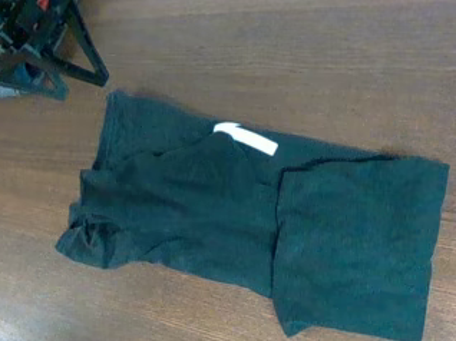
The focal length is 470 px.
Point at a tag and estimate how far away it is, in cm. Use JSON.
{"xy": [241, 135], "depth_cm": 55.1}
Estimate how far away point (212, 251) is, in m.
0.521
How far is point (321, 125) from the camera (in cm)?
53.7
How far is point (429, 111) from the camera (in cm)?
49.4
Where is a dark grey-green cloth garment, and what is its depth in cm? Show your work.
Pixel: (301, 225)
Opposite edges: (82, 186), (430, 263)
Apparent size = sqrt((430 - 82)**2 + (263 - 186)**2) = 356 px
Physical size ~ 37.5 cm
Distance from the camera = focal length * physical size / apparent size = 470 * 37.5 / 356 = 49.5 cm
